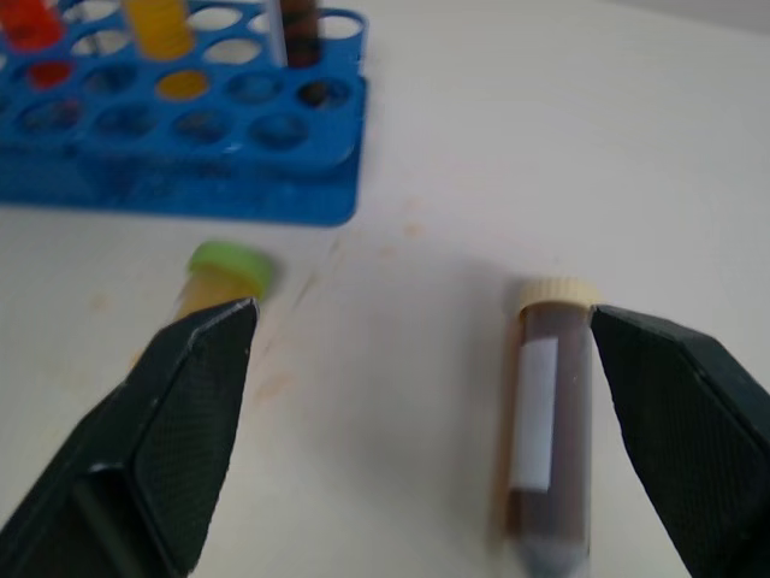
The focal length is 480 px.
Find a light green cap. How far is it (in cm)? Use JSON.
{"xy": [236, 259], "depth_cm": 20.5}
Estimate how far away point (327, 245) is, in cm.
24.5
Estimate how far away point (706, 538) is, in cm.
6.5
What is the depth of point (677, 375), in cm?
7.2
